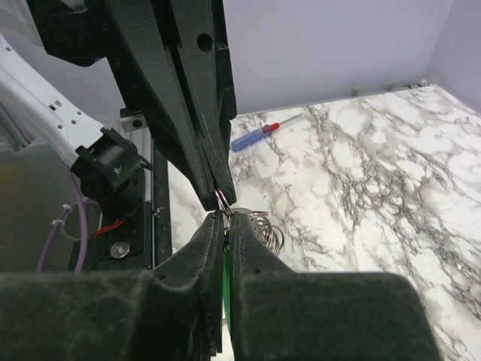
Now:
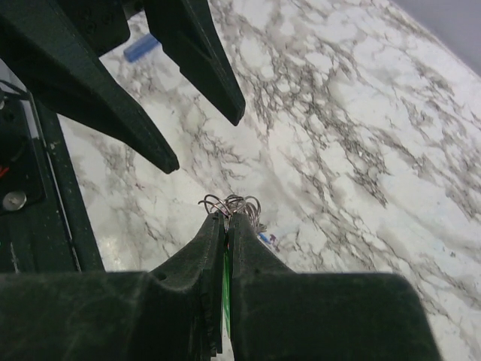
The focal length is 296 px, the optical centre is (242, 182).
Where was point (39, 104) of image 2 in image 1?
[157, 175]
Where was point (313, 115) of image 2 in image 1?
[403, 218]
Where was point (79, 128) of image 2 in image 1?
[183, 198]
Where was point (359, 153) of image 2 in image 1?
[458, 266]
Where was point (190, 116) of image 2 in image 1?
[280, 202]
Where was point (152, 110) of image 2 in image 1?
[247, 193]
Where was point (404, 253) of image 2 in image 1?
out of view
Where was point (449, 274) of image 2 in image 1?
out of view
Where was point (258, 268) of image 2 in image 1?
on the gripper
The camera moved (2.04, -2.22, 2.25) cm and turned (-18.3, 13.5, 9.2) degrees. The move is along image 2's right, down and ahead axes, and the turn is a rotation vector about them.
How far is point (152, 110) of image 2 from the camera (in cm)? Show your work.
Same point in image 1: (247, 193)
Lens distortion: small
With the camera's turn undone = (247, 193) rotated by (18.3, -13.5, -9.2) degrees = (168, 100)
Disparity in x = 168 - 152 = 16 px
Pixels from centre = 168 - 242 = -74 px
Depth = (focal length * move right - pixels from centre * move ahead) / disparity = (296 * 2.04 - (-74) * 2.25) / 16 = (603.84 - (-166.5)) / 16 = 770.34 / 16 = 48.1 cm
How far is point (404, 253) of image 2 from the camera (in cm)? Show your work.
Same point in image 1: out of view, so can't triangulate
Depth: about 39.1 cm
